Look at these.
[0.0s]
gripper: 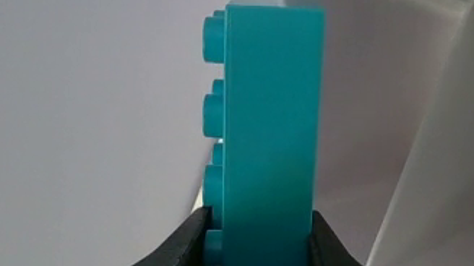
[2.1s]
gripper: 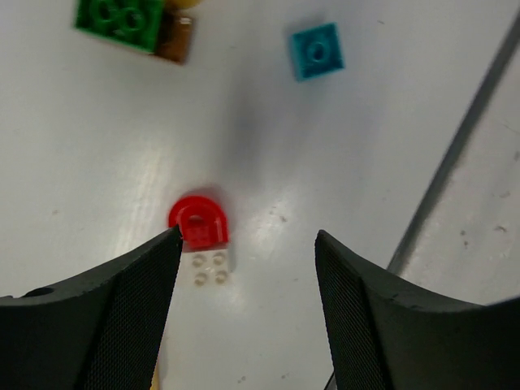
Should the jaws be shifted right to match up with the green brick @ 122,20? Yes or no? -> no
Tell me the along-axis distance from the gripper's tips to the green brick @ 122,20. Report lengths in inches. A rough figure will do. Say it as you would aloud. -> five inches
